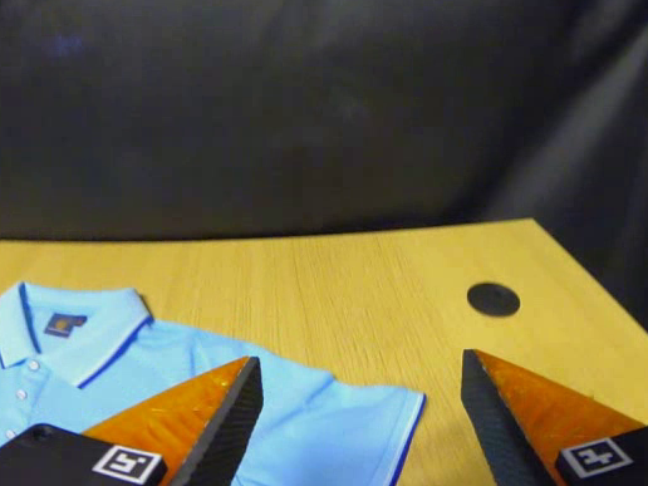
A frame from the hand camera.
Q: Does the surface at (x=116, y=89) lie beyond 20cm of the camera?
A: yes
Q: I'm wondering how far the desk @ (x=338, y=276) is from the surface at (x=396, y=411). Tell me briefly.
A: Around 16.3cm.
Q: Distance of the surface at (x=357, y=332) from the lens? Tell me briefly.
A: Somewhere near 32.1cm.
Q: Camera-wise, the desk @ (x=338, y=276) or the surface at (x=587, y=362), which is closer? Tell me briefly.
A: It's the surface at (x=587, y=362).
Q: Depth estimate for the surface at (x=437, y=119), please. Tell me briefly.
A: Somewhere near 40.4cm.
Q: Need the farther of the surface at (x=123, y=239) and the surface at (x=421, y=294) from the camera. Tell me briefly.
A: The surface at (x=123, y=239), I'd say.
